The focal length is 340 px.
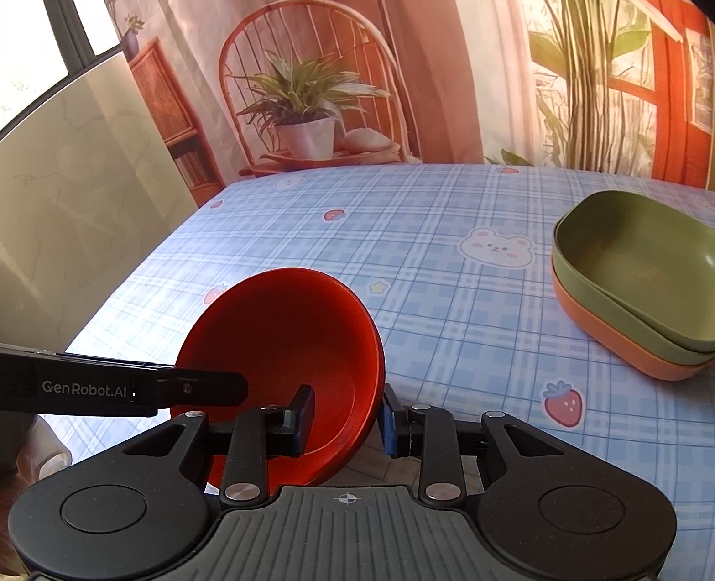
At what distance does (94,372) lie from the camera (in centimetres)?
8.9

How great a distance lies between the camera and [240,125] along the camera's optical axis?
2.250 ft

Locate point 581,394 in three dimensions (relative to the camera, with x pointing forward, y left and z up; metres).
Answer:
(0.166, -0.134, -0.059)

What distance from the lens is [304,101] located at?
0.57 metres

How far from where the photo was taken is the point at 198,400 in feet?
0.42

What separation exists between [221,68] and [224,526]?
79.0cm

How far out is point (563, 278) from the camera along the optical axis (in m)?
0.18

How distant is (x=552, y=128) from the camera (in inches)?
16.12

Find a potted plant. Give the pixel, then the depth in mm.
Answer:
(305,121), 599 mm

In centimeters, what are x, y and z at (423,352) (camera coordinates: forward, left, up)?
(22.2, -4.4, -4.1)

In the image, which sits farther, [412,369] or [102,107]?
[102,107]

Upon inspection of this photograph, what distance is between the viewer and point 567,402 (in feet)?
0.54

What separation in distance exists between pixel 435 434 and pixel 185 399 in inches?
4.03

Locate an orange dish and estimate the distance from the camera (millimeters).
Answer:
[604, 336], 165 millimeters

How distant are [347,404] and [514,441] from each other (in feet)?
0.30

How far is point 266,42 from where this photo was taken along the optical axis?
1.634 feet

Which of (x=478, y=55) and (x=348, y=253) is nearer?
(x=348, y=253)

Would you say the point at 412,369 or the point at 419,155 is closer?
the point at 412,369

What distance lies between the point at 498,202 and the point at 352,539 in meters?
0.35
